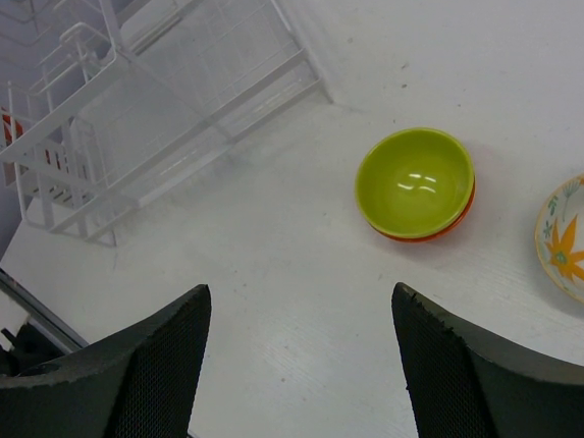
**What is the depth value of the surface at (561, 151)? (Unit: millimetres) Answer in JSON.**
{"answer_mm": 390}

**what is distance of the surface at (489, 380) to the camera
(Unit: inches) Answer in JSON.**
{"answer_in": 2.7}

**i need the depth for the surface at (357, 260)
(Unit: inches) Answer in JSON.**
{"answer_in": 17.7}

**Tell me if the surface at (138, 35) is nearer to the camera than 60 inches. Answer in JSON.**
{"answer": true}

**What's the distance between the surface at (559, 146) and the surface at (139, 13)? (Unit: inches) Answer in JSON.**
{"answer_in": 27.0}

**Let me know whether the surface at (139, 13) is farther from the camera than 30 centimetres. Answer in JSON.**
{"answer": true}

